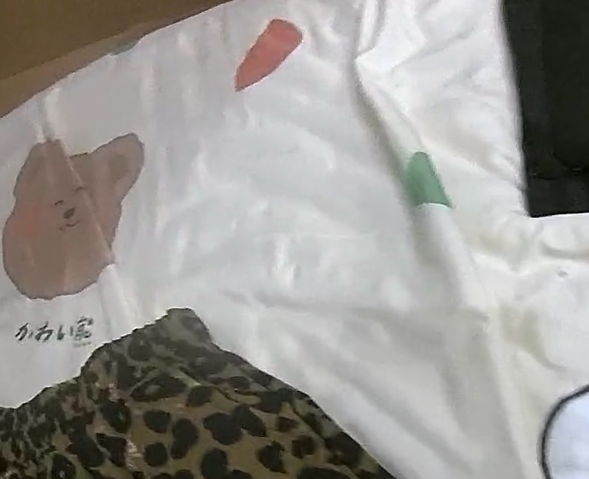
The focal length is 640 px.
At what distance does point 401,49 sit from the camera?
431 millimetres

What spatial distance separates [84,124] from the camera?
2.019 feet

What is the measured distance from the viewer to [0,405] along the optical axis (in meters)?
0.48

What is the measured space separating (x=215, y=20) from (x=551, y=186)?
38.8 centimetres

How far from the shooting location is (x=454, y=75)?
0.40 meters

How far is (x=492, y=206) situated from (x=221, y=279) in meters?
0.18

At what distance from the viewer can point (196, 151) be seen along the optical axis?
502mm

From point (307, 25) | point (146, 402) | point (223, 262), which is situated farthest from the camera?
point (307, 25)

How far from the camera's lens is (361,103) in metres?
0.44

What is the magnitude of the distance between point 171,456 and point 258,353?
82 millimetres

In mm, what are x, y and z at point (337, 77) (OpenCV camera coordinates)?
(29, -120, 464)

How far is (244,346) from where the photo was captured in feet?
1.24

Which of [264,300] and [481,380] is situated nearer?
[481,380]

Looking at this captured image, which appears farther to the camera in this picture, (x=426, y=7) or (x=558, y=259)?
(x=426, y=7)

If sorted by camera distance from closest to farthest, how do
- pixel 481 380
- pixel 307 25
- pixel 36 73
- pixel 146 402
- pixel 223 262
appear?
pixel 481 380 < pixel 146 402 < pixel 223 262 < pixel 307 25 < pixel 36 73

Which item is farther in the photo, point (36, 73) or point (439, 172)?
point (36, 73)

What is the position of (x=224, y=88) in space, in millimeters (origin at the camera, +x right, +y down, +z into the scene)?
(-60, -127, 528)

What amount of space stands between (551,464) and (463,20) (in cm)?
30.3

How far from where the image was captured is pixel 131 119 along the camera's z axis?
578 mm

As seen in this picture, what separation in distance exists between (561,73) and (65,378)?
395 mm

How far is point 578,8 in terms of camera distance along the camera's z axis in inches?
13.72

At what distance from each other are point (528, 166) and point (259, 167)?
0.19m

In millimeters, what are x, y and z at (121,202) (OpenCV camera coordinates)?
(-143, -33, 519)
